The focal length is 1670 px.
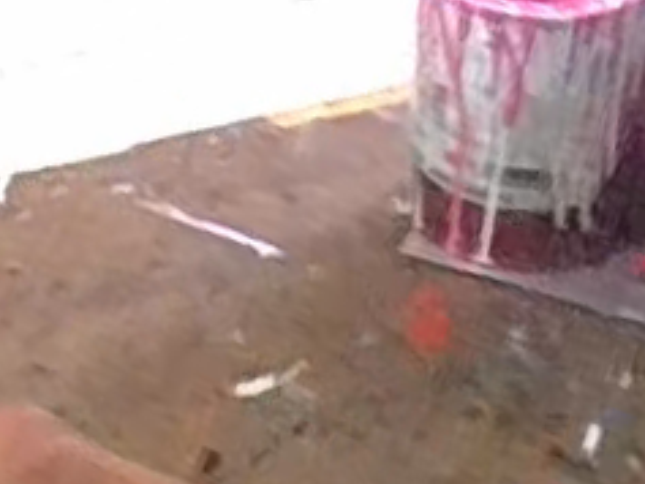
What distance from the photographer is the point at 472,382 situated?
0.723 m

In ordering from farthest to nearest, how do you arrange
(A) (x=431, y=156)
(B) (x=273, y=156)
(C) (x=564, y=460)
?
(B) (x=273, y=156), (A) (x=431, y=156), (C) (x=564, y=460)

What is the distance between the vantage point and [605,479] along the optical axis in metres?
0.672

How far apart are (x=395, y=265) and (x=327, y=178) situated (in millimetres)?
70

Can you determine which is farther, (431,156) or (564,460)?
(431,156)

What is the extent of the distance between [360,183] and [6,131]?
0.980 metres

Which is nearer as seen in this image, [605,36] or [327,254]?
[605,36]

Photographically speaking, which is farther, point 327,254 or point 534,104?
point 327,254

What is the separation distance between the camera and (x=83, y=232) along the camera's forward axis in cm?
81.2

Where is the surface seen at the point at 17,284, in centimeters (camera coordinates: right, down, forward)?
(-14.2, 2.0, 78.7)

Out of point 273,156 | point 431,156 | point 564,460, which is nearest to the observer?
point 564,460

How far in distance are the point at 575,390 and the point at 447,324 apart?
0.072m

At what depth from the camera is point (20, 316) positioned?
2.516 feet

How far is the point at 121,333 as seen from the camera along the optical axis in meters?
0.760

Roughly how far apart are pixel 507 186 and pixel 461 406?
107 millimetres

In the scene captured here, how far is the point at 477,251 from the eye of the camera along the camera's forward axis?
777 millimetres

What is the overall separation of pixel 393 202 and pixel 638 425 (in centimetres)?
18.4

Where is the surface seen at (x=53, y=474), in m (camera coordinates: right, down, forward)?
(-0.048, 0.042, 0.303)

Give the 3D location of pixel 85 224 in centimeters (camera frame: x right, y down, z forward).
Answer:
(-11.4, -0.9, 81.5)

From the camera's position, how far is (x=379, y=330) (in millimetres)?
756

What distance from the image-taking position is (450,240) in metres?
0.779

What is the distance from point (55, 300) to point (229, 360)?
9.2cm

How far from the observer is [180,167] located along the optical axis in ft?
2.776
